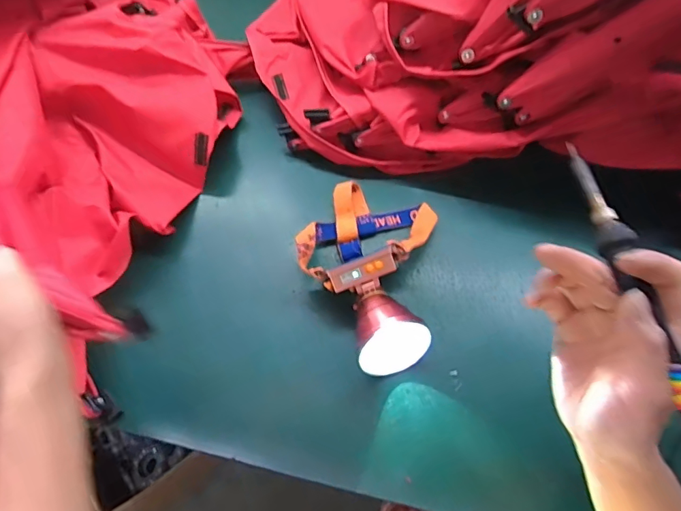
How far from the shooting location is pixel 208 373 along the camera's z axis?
1.682 ft

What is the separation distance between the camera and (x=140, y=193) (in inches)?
23.06

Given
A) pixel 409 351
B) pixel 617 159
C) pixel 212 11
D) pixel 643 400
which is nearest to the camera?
pixel 643 400

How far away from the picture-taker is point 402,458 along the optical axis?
47.6 centimetres

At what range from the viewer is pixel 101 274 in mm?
540

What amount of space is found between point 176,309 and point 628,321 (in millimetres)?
459

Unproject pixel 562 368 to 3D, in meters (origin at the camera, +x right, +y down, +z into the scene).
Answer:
(0.158, 0.080, 0.331)

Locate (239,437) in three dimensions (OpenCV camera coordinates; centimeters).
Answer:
(-10.5, 18.9, 48.8)

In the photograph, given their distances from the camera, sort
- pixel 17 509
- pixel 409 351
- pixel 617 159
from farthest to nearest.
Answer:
pixel 617 159 > pixel 409 351 > pixel 17 509

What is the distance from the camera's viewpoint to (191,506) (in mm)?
1101

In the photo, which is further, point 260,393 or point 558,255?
point 260,393

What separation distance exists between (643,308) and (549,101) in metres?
0.338

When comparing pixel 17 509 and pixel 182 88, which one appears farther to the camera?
pixel 182 88

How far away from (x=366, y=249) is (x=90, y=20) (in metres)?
0.450

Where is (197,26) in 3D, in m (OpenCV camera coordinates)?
(-0.212, -0.342, 0.704)

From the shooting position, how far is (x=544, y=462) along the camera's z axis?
1.577 ft

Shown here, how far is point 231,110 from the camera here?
0.671 metres

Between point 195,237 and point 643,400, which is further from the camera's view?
point 195,237

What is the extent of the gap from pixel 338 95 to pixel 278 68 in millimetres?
107

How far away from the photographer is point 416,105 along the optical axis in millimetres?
591

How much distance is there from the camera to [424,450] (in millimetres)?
481

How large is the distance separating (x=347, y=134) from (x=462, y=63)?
6.63 inches

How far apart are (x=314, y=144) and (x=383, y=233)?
151mm
